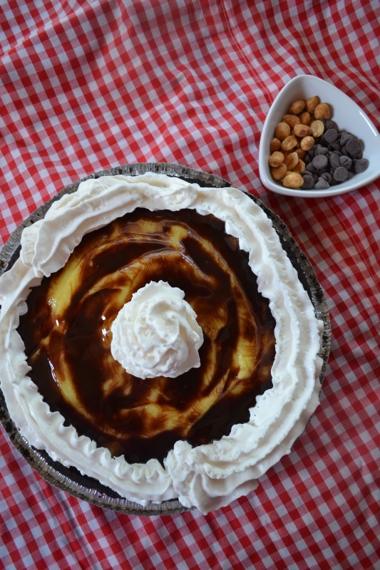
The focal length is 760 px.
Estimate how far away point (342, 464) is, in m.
0.595
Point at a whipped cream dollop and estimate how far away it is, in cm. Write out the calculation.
Pixel: (157, 333)
Endpoints: (155, 377), (158, 281)
Size in pixels = √((158 - 155)² + (377 - 281)²) = 96 px
Actual size ≈ 5.9 cm
Distance from the camera = focal length · actual size / size in pixels = 760 · 5.9 / 96 = 46.7 cm
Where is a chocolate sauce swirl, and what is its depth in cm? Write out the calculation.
Pixel: (95, 307)
Endpoints: (48, 403), (249, 268)
Size in pixels = √((249 - 48)² + (403 - 268)²) = 242 px
Actual size ≈ 15.9 cm
Distance from the camera = focal length · actual size / size in pixels = 760 · 15.9 / 242 = 49.9 cm
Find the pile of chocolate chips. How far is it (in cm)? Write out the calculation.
Pixel: (332, 159)
Endpoints: (305, 189), (353, 135)
Size in pixels = √((353 - 305)² + (189 - 135)²) = 72 px
Actual size ≈ 5.8 cm
Distance from the camera = focal length · actual size / size in pixels = 760 · 5.8 / 72 = 61.2 cm
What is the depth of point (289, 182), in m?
0.591
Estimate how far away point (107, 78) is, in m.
0.626
